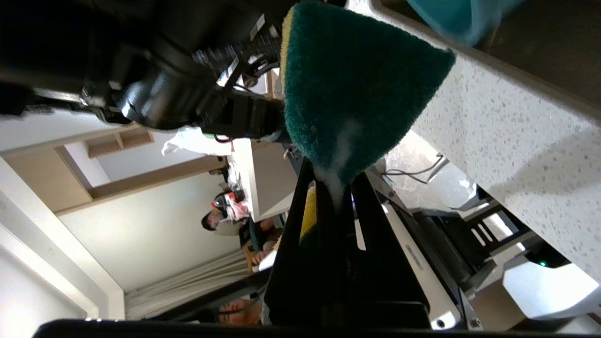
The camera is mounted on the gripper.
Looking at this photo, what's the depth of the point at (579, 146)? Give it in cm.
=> About 20.1 centimetres from the camera.
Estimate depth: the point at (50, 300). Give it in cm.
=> 353.7 centimetres from the camera.
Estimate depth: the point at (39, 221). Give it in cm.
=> 346.0 centimetres.
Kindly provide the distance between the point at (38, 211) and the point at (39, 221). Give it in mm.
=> Approximately 161 millimetres.
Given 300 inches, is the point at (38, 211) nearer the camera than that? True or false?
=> True.
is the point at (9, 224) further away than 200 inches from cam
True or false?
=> False.
